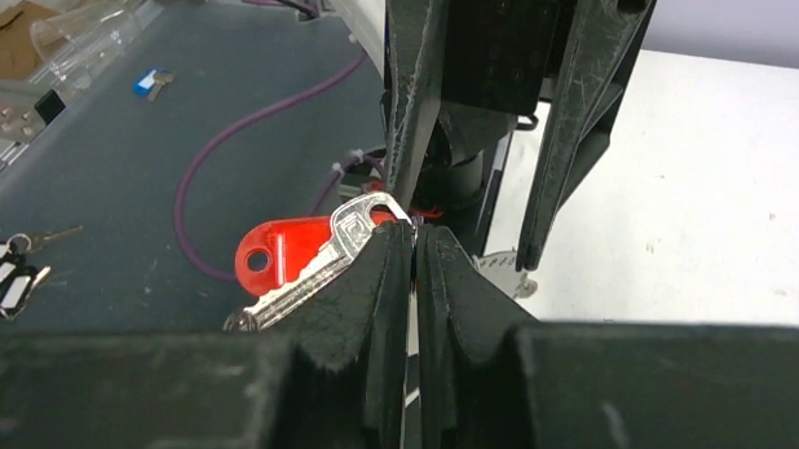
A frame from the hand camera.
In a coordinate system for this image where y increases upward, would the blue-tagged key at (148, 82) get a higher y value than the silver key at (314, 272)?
yes
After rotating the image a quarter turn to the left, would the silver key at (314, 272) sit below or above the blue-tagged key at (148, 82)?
above
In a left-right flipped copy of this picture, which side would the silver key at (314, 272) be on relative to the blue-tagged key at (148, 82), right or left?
left
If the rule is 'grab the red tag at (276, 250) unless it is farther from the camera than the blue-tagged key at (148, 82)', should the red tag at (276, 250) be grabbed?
yes
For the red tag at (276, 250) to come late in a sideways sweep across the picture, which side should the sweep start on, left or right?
right
